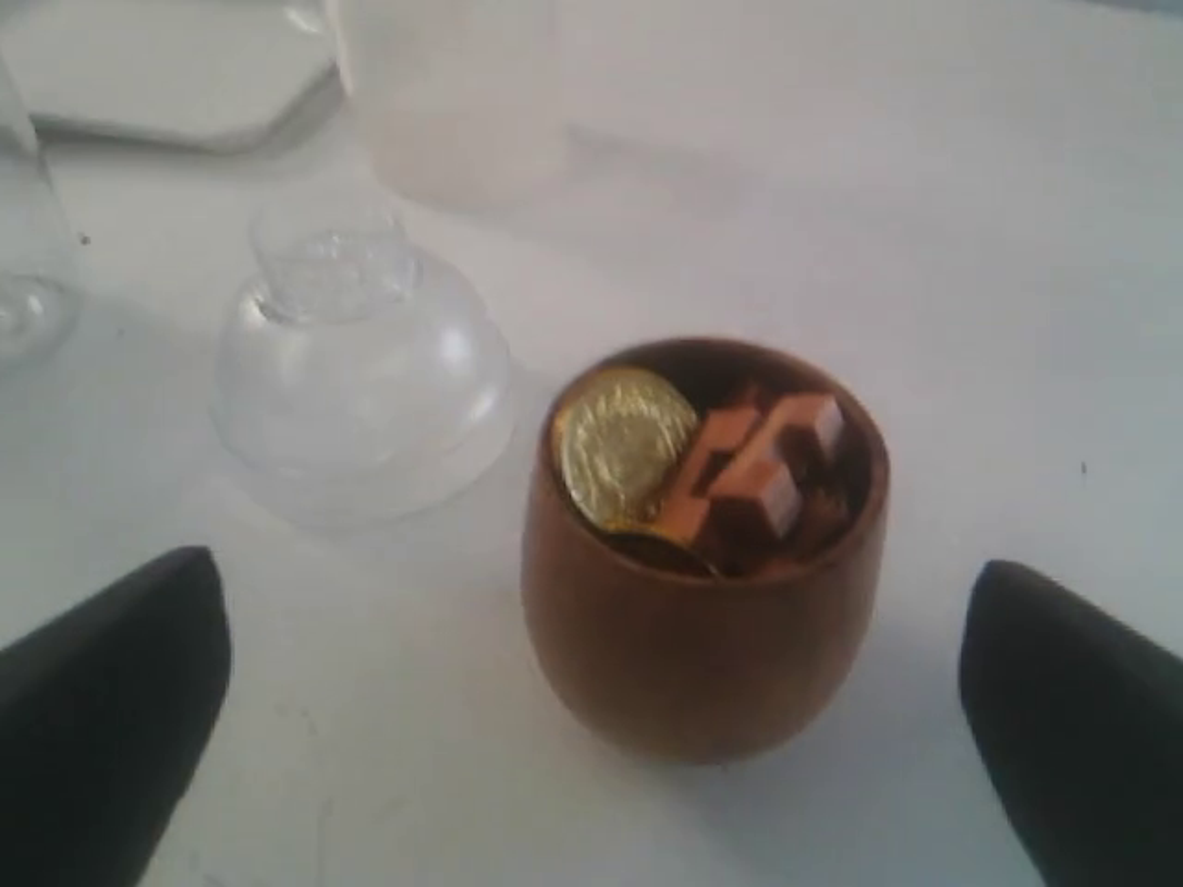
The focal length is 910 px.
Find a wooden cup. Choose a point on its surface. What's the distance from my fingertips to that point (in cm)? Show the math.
Where the fingertips would meet: at (601, 658), depth ≈ 12.0 cm
Wooden cup: at (695, 669), depth ≈ 16.2 cm
Forward = object depth − fingertip depth = 16.2 − 12.0 = 4.2 cm
Right of the fingertips ≈ 1.7 cm
Down from the fingertips ≈ 1.4 cm
Total distance = √(forward² + right² + down²) = √(4.2² + 1.7² + 1.4²) = 4.7 cm
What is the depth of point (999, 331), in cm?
31.0
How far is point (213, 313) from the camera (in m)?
0.331
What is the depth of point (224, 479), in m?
0.270
